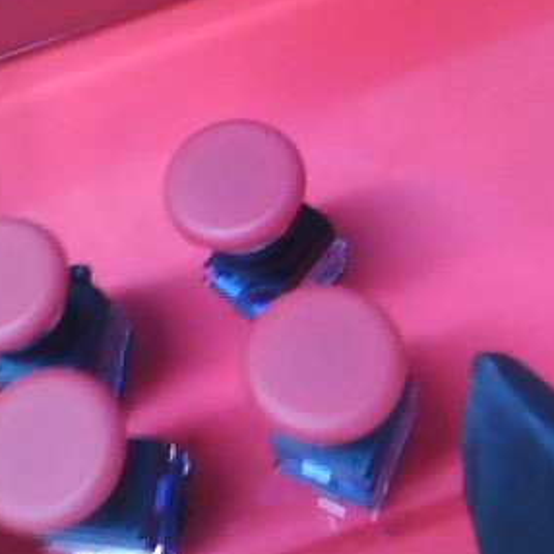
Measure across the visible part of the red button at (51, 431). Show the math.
Real size ≈ 3.6 cm
Endpoints: (51, 369), (51, 529)
Apparent size = 529 − 369 = 160 px
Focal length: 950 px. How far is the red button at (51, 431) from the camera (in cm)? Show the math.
Distance from the camera = focal length × real size ÷ apparent size = 950 × 3.6 ÷ 160 = 21.4 cm
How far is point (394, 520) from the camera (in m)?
0.269
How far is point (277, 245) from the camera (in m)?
0.262
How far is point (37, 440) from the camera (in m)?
0.222
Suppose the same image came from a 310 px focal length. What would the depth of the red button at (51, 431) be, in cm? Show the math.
Distance from the camera = focal length × real size ÷ apparent size = 310 × 3.6 ÷ 160 = 7.0 cm
